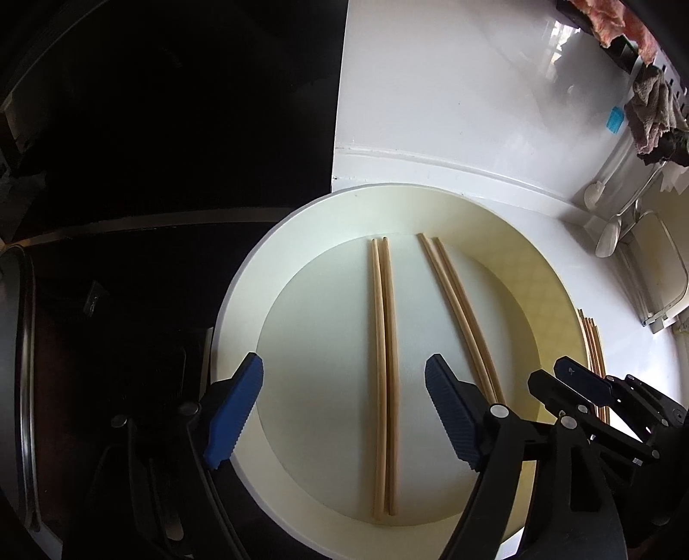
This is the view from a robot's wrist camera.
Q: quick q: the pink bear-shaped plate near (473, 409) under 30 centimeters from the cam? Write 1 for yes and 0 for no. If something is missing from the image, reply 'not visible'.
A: not visible
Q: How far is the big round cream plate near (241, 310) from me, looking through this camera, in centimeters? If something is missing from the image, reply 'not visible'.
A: approximately 16.0 centimeters
